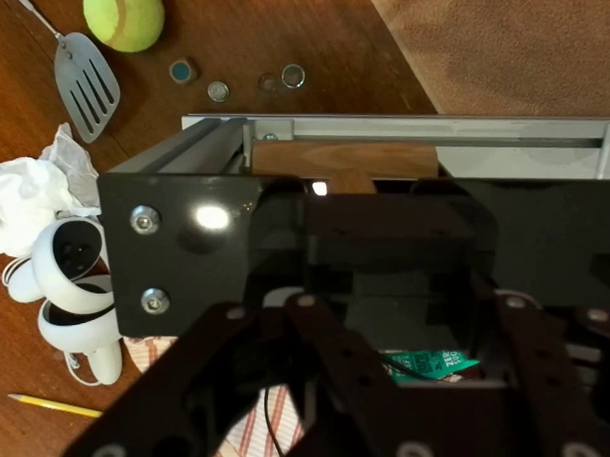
proximity winner the spot at pixel <53, 375> vs the spot at pixel <136, 428> - The spot at pixel <136, 428>.
est. distance the spot at pixel <107, 47> to the spot at pixel <395, 49> - 0.264 m.
the spot at pixel <395, 49> or the spot at pixel <206, 407> farther away - The spot at pixel <395, 49>.
